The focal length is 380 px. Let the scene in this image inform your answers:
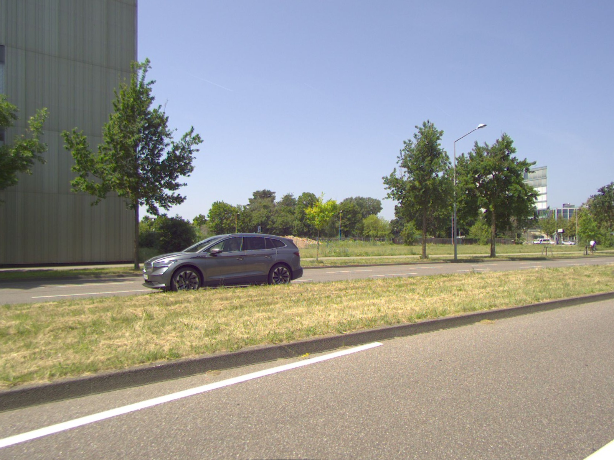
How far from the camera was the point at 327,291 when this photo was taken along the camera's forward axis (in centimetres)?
840

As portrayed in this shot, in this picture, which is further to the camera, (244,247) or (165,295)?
(244,247)

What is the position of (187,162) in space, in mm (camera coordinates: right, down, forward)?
(-5927, -3192, 18417)

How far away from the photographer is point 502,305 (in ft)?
24.3

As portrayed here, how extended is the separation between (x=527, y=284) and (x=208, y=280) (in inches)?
323

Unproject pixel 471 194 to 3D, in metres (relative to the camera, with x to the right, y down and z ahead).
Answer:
(14.59, -3.00, 34.44)

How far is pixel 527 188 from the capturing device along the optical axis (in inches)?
1321

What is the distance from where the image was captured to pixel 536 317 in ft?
23.1

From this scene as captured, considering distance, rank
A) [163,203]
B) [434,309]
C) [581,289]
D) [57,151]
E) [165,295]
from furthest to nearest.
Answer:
[57,151] → [163,203] → [581,289] → [165,295] → [434,309]

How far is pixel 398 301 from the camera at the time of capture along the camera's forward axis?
7.29 meters

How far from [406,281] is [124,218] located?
19.9 meters

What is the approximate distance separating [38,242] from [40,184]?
10.6ft

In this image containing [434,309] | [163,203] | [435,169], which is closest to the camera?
[434,309]

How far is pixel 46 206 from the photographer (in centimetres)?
2132

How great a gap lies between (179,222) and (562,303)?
2736cm

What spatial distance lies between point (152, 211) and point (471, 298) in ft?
50.1

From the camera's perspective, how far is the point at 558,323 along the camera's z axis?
656 cm

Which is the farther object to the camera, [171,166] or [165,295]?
[171,166]

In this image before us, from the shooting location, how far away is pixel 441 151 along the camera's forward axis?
28919 mm

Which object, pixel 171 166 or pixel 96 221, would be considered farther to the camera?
pixel 96 221

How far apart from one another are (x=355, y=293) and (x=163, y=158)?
44.2ft

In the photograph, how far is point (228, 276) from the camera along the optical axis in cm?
1005

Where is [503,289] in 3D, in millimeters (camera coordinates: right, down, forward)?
(4525, 1336, 8963)
